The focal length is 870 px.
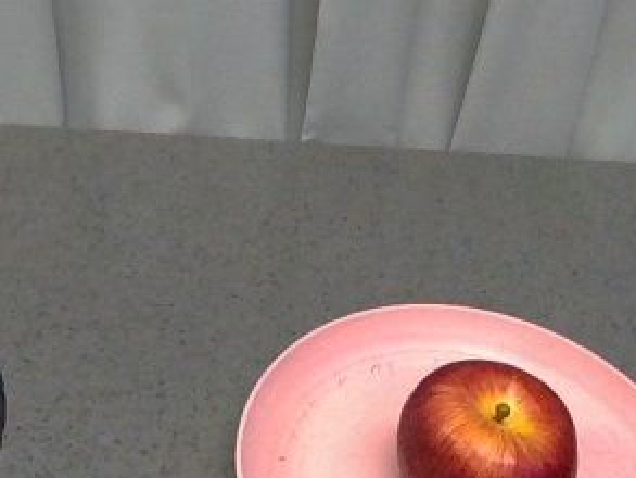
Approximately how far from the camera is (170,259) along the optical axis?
57.8 centimetres

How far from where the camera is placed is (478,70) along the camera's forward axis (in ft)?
2.244

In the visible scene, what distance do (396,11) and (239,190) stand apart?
0.181 meters

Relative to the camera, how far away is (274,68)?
2.265 ft

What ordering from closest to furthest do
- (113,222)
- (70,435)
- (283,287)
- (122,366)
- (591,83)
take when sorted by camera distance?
(70,435), (122,366), (283,287), (113,222), (591,83)

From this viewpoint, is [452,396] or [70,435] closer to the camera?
[452,396]

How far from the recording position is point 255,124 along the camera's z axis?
2.366 feet

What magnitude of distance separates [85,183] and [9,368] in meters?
0.202

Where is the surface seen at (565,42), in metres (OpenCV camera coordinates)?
(0.190, -0.152, 0.673)

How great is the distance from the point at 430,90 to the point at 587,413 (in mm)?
322

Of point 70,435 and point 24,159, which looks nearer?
point 70,435

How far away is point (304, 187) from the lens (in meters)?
0.666

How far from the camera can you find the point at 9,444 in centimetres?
43.9

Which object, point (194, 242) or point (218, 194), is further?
point (218, 194)

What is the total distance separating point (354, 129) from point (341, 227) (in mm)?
129

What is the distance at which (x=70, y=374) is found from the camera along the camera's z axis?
48.2 centimetres

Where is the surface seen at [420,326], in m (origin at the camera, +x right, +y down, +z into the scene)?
(0.058, 0.051, 0.507)

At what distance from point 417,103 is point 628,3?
0.578 feet

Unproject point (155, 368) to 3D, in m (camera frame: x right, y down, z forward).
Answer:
(-0.093, 0.074, 0.493)

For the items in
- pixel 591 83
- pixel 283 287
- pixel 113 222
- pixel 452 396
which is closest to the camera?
pixel 452 396

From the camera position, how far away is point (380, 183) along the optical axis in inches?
26.78

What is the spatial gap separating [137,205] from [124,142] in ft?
0.315

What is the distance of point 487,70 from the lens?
0.683 meters
